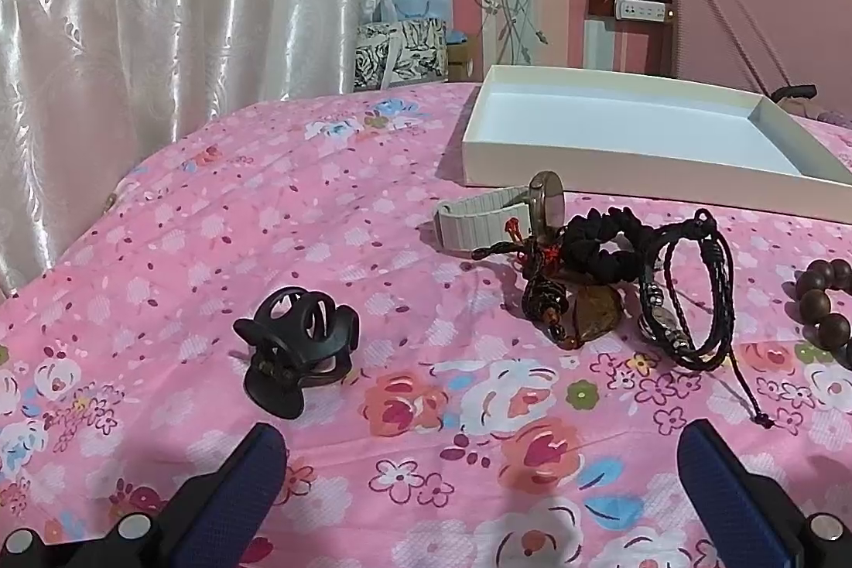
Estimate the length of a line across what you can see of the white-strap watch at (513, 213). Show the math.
Actual span ≈ 7.5 cm
Opposite edges: (440, 237), (564, 198)
Apparent span = √((564 - 440)² + (237 - 198)²) = 130 px
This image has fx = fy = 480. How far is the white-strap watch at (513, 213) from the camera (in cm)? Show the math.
Distance = focal length · actual span / apparent span = 480 · 7.5 / 130 = 27.7 cm
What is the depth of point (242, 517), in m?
0.08
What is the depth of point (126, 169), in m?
0.38
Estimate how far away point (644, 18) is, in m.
1.11
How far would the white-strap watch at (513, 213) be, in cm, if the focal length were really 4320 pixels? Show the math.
Distance = focal length · actual span / apparent span = 4320 · 7.5 / 130 = 249.2 cm
